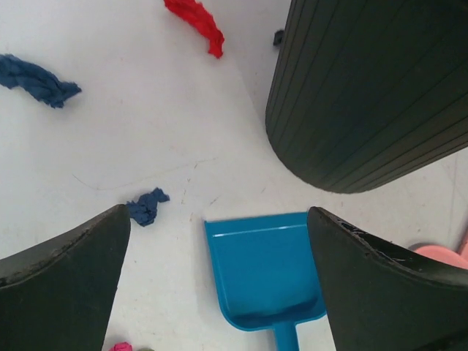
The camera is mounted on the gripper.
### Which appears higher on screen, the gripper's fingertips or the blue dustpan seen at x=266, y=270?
The gripper's fingertips.

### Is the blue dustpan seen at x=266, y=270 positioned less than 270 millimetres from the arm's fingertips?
Yes.

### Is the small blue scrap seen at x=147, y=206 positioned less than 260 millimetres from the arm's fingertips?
Yes.

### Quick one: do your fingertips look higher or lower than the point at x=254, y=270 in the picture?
Higher.

